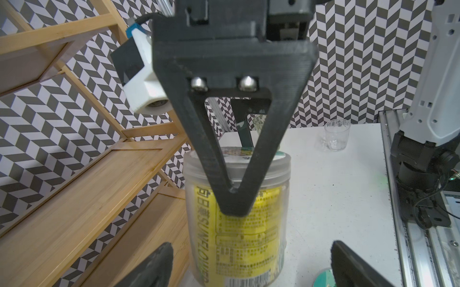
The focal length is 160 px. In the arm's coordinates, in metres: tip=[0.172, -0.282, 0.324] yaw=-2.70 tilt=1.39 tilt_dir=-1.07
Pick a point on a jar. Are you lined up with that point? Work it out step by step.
Jar: at (248, 231)
Where the gripper would land if lowered straight down: (243, 244)
Error right in the picture ≈ 0.004 m
Error up in the picture ≈ 0.005 m
Picture right, in the arm's axes = (cos(yaw), sin(yaw)) = (cos(-2.70), sin(-2.70)) = (-0.904, -0.427)
Picture up, in the arm's axes = (-sin(yaw), cos(yaw)) = (0.427, -0.904)
Move = error right × picture right + error up × picture up = 0.004 × (-0.904, -0.427) + 0.005 × (0.427, -0.904) = (-0.001, -0.006) m
New position = tip + move = (0.172, -0.282) + (-0.001, -0.006) = (0.171, -0.288) m
Length of the move = √((-0.001)² + (-0.006)²) = 0.006 m
Lined up (within 0.02 m)? 0.006 < 0.02, so yes
